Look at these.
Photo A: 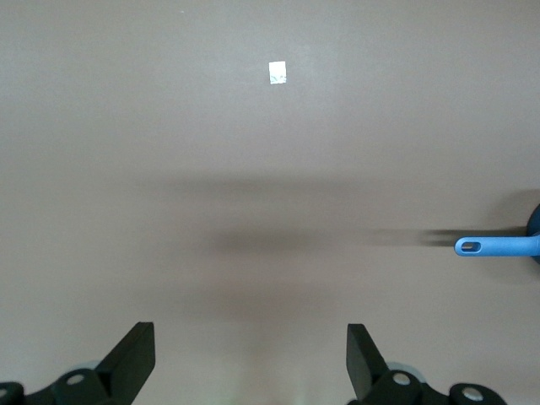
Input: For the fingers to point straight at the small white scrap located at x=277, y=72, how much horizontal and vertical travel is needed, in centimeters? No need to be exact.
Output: Adjust 2 centimeters to the right and 23 centimeters up.
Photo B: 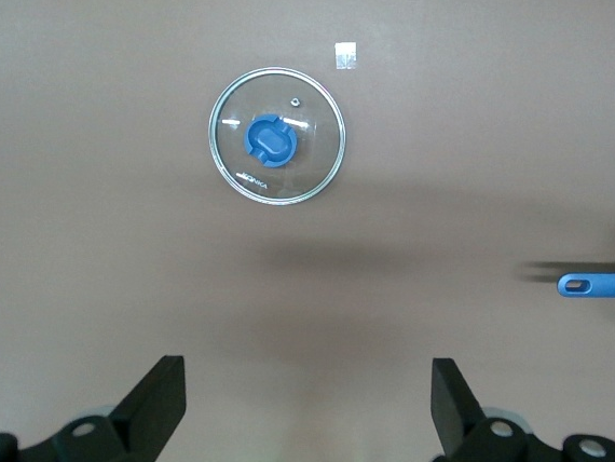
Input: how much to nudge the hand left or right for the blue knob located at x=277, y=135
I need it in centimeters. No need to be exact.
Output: I'd say 6 centimeters to the left.
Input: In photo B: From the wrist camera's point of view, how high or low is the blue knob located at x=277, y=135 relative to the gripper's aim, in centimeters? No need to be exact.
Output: 12 centimeters up in the wrist view.
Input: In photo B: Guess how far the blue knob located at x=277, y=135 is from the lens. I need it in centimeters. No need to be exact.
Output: Looks like 48 centimeters.
